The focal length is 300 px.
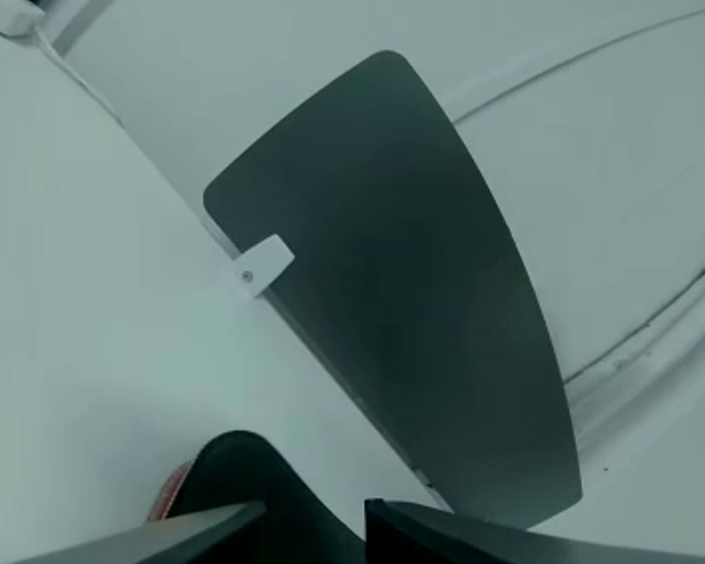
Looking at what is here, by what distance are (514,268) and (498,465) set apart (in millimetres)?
279

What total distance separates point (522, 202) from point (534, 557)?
1.713 feet

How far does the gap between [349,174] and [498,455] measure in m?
0.391

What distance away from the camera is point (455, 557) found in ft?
0.153

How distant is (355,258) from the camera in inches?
10.72

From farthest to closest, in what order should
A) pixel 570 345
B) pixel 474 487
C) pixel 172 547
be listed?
pixel 570 345
pixel 474 487
pixel 172 547

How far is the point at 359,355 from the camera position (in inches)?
11.82

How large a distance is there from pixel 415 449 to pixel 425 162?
1.053 feet

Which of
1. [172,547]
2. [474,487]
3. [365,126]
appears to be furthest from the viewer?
[474,487]

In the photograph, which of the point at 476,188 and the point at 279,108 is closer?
the point at 476,188

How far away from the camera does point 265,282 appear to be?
0.267m

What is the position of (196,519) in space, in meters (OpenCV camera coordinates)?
(-0.043, 0.065, 0.060)

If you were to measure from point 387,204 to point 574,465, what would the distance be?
49.3 centimetres

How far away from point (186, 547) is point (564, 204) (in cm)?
62.1

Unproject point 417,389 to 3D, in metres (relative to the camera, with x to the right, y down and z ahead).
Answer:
(0.073, 0.116, 0.315)

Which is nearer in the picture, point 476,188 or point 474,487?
point 476,188

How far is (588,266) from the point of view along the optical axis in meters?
0.504

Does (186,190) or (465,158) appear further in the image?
(186,190)

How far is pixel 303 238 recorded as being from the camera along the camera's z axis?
264 mm

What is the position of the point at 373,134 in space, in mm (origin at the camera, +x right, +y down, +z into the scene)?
(18, -121, 247)

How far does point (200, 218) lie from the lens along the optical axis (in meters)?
0.260

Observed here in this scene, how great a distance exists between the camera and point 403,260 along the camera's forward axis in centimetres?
27.6

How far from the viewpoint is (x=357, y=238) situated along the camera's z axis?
0.268 metres
